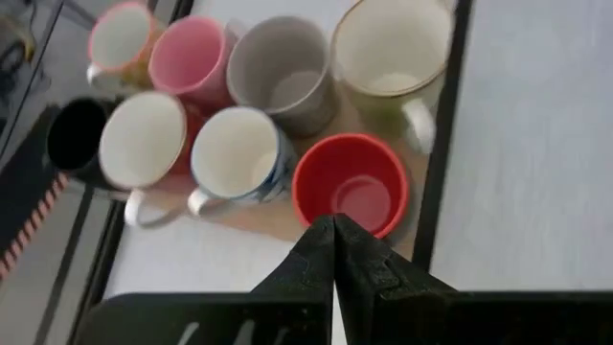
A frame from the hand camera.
The image puts the red mug @ (350,188) at a depth of 0.29m.
In terms of distance to the camera, between point (116,214) and point (549,52) the larger belongs to point (116,214).
Of point (501,76) and point (238,137), the one sitting further away is point (501,76).
The distance from the camera to point (220,127) is 0.28m.
